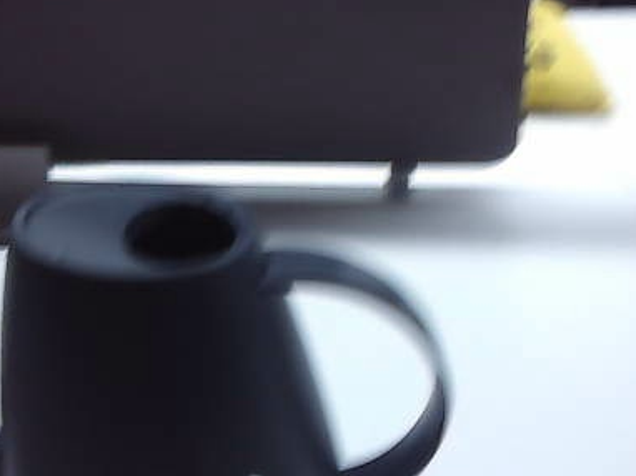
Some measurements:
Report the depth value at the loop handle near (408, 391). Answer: The depth is 44.0 cm.
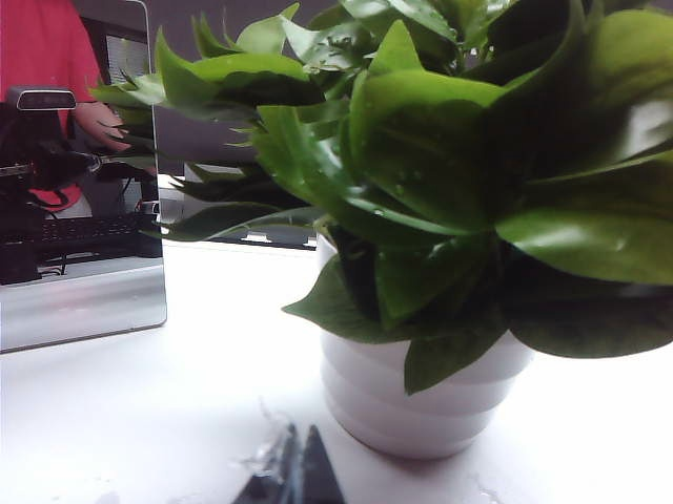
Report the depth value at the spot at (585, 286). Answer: The depth is 16.0 cm.
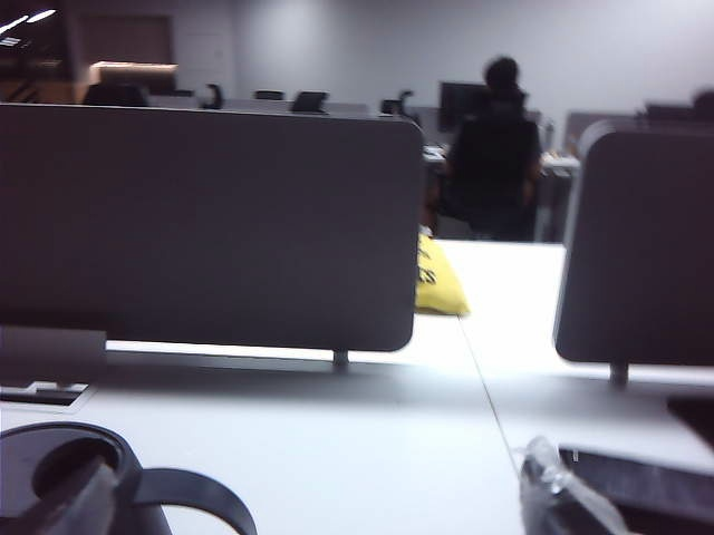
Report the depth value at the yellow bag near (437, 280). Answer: The depth is 92.8 cm.
